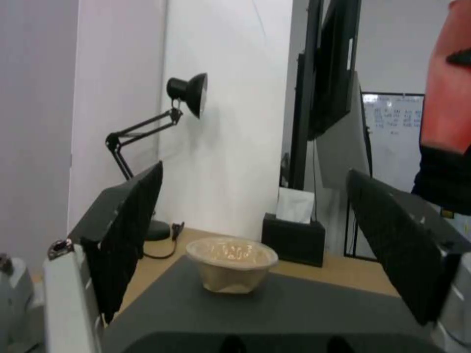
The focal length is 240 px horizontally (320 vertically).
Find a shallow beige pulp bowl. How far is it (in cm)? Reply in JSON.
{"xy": [234, 265], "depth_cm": 48.7}
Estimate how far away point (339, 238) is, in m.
2.919
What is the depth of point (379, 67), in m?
2.759
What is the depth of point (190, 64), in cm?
100.1
